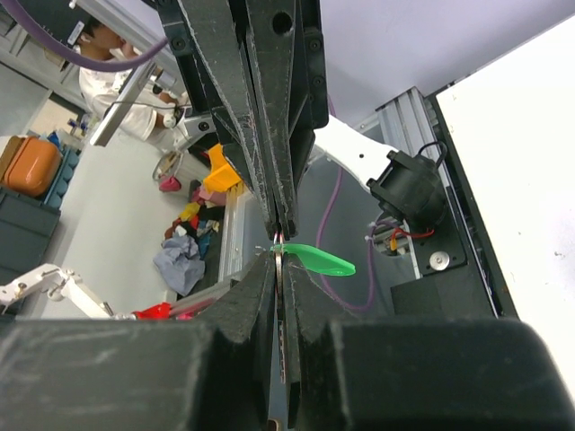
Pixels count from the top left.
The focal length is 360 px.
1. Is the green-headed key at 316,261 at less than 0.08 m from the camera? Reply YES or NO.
NO.
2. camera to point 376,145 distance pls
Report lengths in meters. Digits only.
0.489
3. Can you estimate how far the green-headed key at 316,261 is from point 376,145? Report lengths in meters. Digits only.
0.374
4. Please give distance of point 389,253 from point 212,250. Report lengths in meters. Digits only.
1.985
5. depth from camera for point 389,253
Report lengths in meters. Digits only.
0.590
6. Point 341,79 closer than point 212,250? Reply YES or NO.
YES.
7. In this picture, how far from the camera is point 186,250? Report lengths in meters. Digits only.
2.377
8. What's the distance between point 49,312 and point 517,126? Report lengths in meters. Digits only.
2.103
